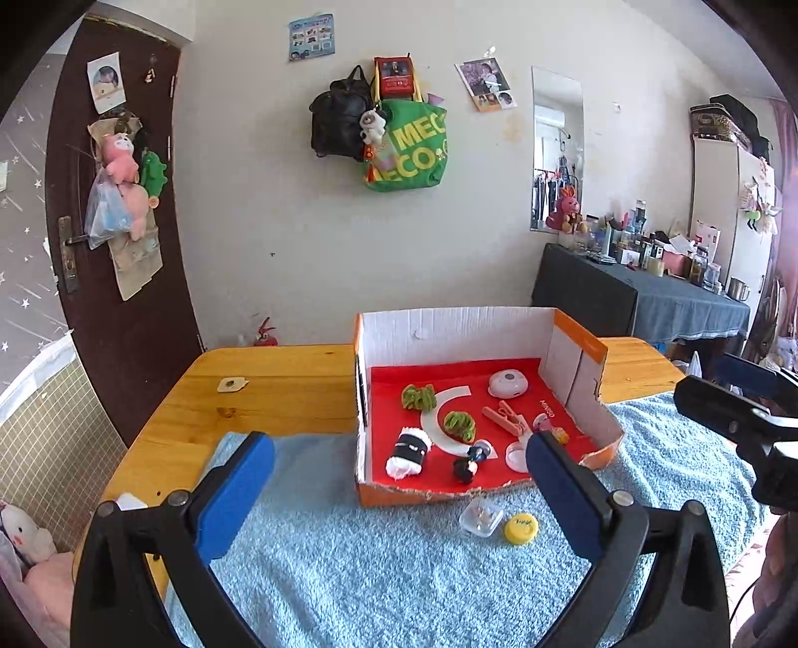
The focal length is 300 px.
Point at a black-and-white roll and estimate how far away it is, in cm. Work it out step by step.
Location: (409, 451)
Endpoints: (393, 448), (424, 462)
Apparent size = sqrt((424 - 393)^2 + (462 - 448)^2) = 34 px
True size: about 3.5 cm
Depth = focal length * true size / apparent size = 300 * 3.5 / 34 = 30.9 cm
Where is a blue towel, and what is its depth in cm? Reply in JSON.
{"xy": [399, 563], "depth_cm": 20.4}
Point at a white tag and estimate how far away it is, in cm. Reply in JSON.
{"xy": [232, 384], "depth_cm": 44.6}
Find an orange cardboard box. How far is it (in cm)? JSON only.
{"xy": [578, 344], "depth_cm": 34.4}
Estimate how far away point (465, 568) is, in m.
0.196
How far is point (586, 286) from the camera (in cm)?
104.5
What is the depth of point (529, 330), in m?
0.432
